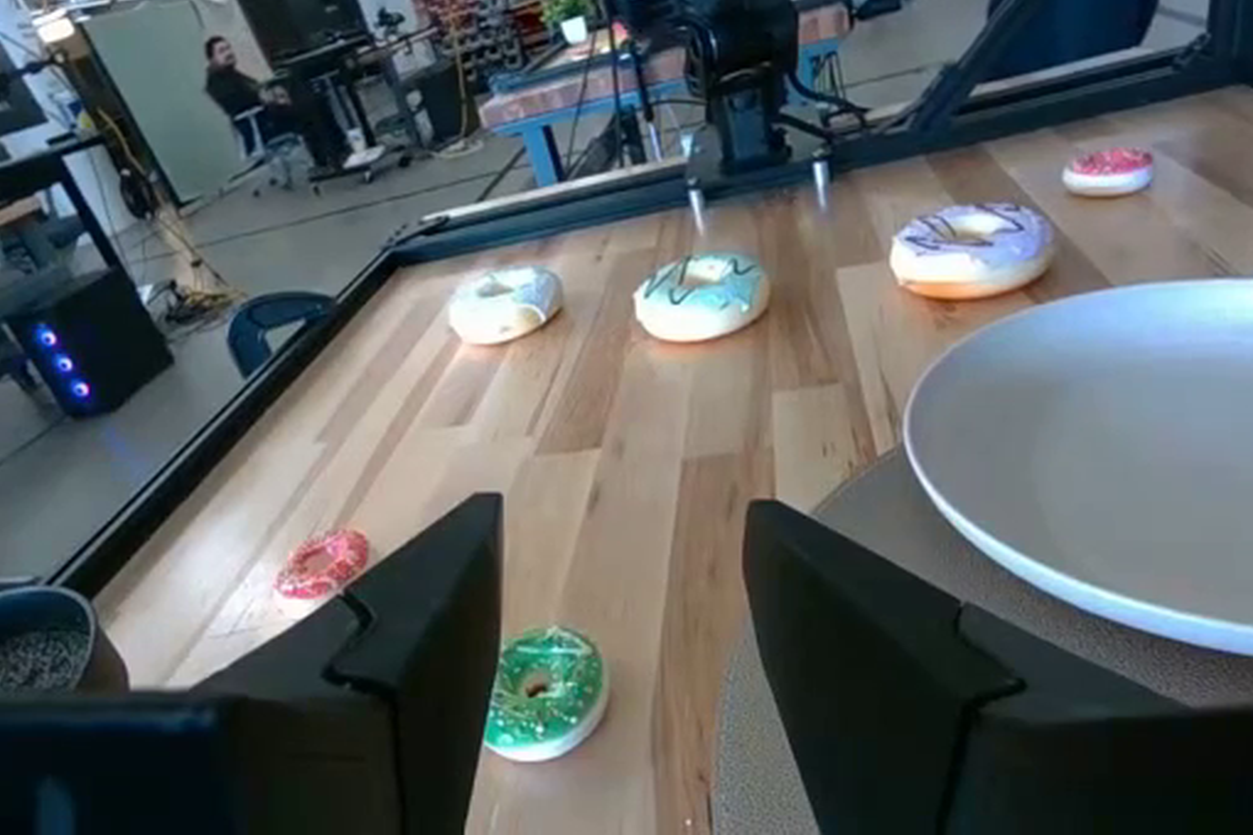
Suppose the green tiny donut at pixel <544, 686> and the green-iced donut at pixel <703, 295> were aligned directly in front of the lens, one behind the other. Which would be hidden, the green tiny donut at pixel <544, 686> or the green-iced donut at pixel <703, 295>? the green-iced donut
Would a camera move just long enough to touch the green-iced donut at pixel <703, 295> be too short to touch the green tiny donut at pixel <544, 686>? no
